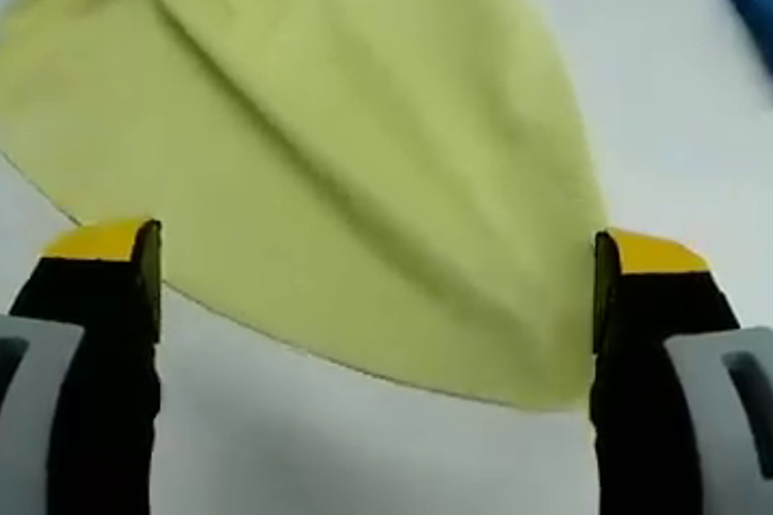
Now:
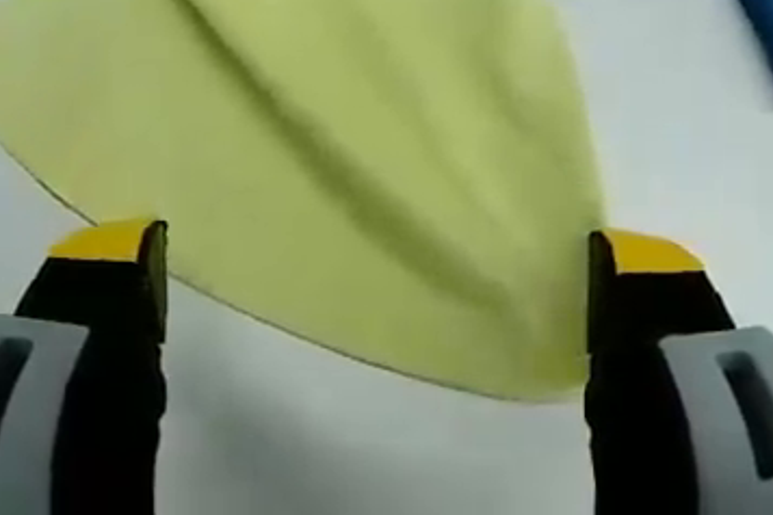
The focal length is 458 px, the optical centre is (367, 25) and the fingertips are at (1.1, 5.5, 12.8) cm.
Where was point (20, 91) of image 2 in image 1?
[38, 127]
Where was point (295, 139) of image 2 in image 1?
[302, 166]
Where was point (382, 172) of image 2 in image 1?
[386, 196]
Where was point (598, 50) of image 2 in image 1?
[592, 66]
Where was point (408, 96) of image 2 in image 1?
[407, 122]
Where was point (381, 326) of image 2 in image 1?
[390, 341]
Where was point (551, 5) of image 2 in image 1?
[545, 27]
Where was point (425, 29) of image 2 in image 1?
[421, 56]
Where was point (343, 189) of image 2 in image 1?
[349, 213]
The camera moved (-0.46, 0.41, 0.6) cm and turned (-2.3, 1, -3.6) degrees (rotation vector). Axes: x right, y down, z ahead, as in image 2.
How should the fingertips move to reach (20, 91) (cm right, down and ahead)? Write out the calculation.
Same point in image 1: (38, 127)
Lens distortion: too large to triangulate
Depth by eye ≈ 17.9 cm
Right of the camera ≈ -17.4 cm
Down from the camera ≈ 3.4 cm
From the fingertips = (right, down, depth) − fingertips = (-17.4, 3.4, 17.9) − (1.1, 5.5, 12.8) = (-18.5, -2.1, 5.1) cm
Between the fingers? no
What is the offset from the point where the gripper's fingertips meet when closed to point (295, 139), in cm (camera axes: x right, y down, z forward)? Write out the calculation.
Same point in image 1: (302, 166)
Lens distortion: too large to triangulate
Depth by eye ≈ 14.7 cm
Right of the camera ≈ -2.4 cm
Down from the camera ≈ 3.8 cm
From the fingertips = (right, down, depth) − fingertips = (-2.4, 3.8, 14.7) − (1.1, 5.5, 12.8) = (-3.5, -1.7, 1.9) cm
Between the fingers? no
